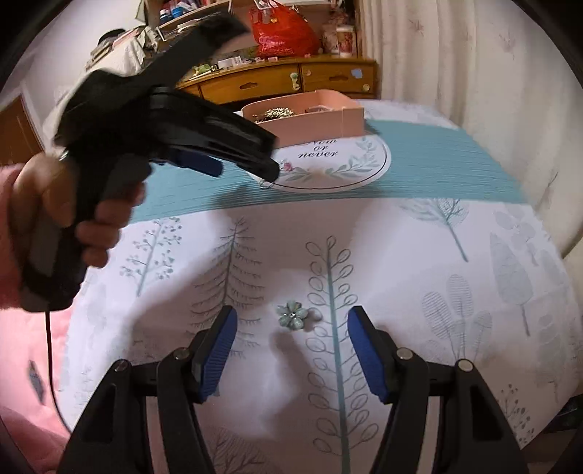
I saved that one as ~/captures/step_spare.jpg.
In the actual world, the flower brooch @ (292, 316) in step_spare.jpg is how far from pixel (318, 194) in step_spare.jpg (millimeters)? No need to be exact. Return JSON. {"value_mm": 132}
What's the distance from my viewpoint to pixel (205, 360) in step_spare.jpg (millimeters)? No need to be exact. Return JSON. {"value_mm": 75}
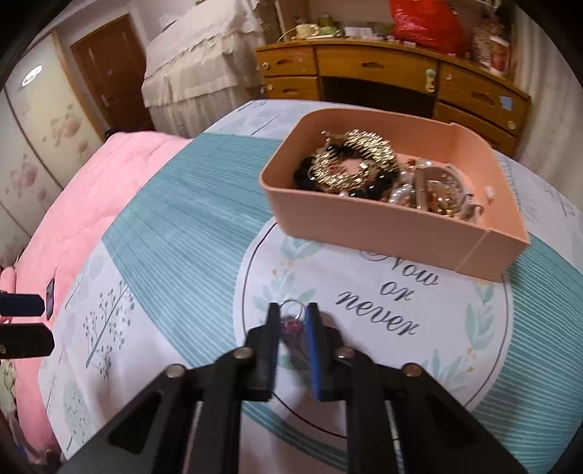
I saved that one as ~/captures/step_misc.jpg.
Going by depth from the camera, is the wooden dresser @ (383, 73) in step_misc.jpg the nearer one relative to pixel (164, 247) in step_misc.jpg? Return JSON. {"value": false}
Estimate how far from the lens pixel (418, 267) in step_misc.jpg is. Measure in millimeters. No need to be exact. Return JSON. {"value_mm": 132}
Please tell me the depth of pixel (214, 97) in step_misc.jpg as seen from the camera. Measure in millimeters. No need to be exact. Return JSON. {"value_mm": 1029}
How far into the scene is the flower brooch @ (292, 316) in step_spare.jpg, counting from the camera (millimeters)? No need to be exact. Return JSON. {"value_mm": 153}
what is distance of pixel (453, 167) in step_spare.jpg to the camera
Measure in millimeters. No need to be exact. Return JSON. {"value_mm": 241}
